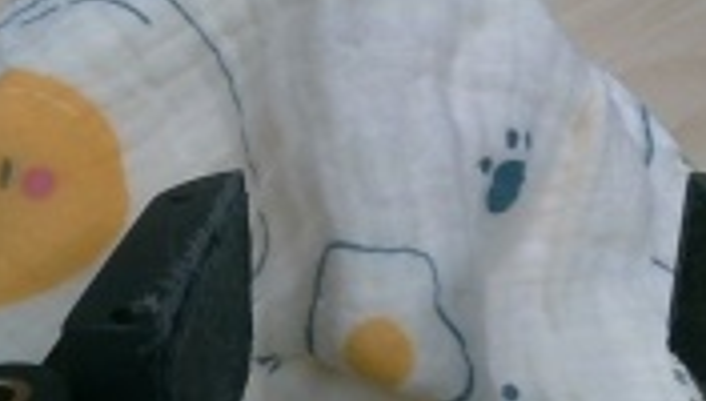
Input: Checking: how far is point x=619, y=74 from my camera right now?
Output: ~20.4 centimetres
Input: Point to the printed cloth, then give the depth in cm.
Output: x=342, y=206, 11.9 centimetres
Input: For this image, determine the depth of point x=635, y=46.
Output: ~20.8 centimetres
